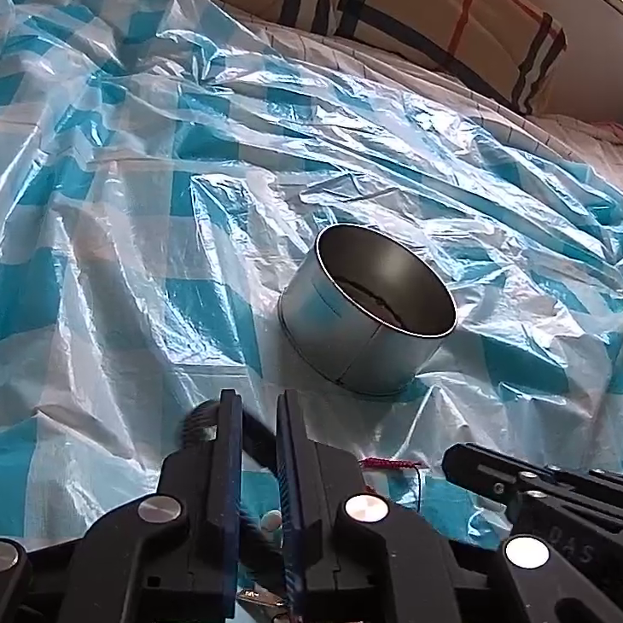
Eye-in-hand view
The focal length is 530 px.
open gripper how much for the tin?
Somewhere near 8.8 cm.
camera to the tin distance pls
The tin sits about 27.2 cm away.
